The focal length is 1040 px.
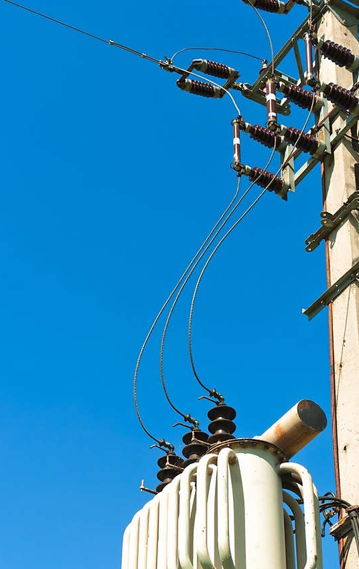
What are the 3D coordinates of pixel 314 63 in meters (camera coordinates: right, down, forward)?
(1.69, -2.77, 13.09)

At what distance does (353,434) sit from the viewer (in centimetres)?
994

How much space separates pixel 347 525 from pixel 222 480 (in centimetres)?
191

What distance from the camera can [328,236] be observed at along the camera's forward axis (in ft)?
38.7

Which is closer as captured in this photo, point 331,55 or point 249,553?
point 249,553

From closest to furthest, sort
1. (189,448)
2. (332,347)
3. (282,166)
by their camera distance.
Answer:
(189,448)
(332,347)
(282,166)

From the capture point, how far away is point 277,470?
851cm

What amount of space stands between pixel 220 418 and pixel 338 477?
157cm

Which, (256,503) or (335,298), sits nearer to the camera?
(256,503)

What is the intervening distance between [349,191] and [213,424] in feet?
12.9

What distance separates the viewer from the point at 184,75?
532 inches

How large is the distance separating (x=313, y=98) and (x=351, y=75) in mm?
701

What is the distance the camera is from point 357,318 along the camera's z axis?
10685 mm

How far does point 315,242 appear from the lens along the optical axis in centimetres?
1185

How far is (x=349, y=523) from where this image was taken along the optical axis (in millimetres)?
9318

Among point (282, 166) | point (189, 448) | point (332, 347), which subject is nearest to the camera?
point (189, 448)

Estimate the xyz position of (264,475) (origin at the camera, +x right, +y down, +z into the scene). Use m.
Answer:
(0.69, 1.55, 8.33)

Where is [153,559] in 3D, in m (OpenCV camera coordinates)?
(-0.22, 2.23, 8.34)

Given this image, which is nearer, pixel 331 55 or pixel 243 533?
pixel 243 533

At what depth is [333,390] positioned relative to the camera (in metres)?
10.6

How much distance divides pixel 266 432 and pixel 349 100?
16.0 ft

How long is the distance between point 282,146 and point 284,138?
122mm

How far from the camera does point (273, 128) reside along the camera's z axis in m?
11.8
